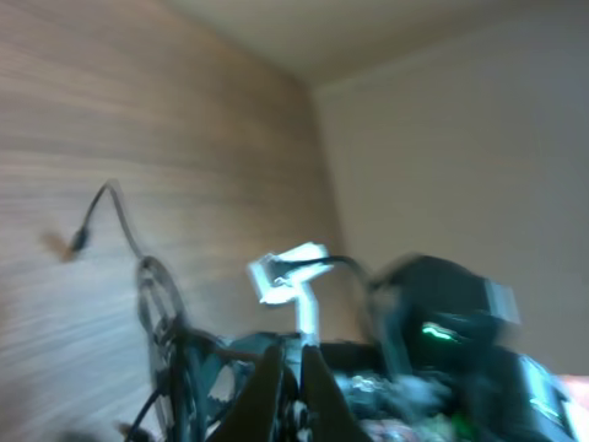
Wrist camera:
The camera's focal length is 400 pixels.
Q1. How far does the camera sit from point (329, 246)? Use metres.
A1. It's 0.911 metres away.

Q2. distance point (378, 127) and point (341, 39)
Use metres.
A2. That's roughly 0.235 metres.

Q3. 1.4 metres: is point (470, 103) farther than that from the camera? (yes/no)
A3. No.

Q4. How much distance separates the camera from point (312, 193)? Use metres.
A4. About 0.883 metres from the camera.

Q5. Which would the camera see as farther away: point (227, 178) or point (461, 328)?
A5. I'd go with point (227, 178).

Q6. From the camera's point of view, which is nearer: point (378, 127) or point (341, 39)?
A6. It's point (341, 39).

